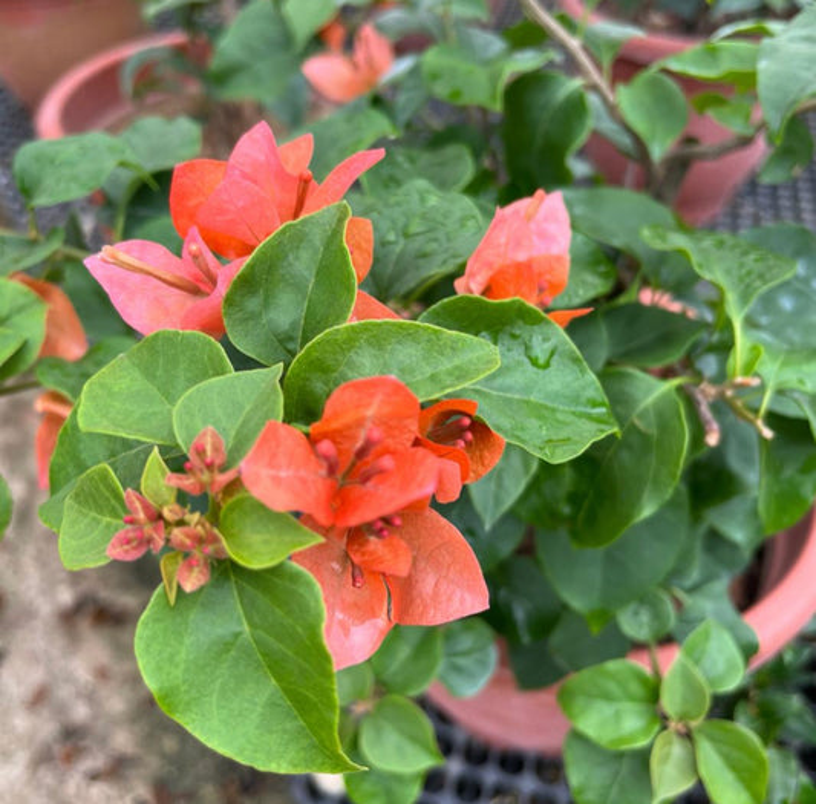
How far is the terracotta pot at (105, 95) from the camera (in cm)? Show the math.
Edges: (35, 129), (187, 42)
Actual size ≈ 24.2 cm
Size in the image = √((187 - 35)² + (129 - 42)²) = 175 px
Focal length ≈ 790 px
Depth = focal length × actual size / size in the image = 790 × 24.2 / 175 = 109.2 cm
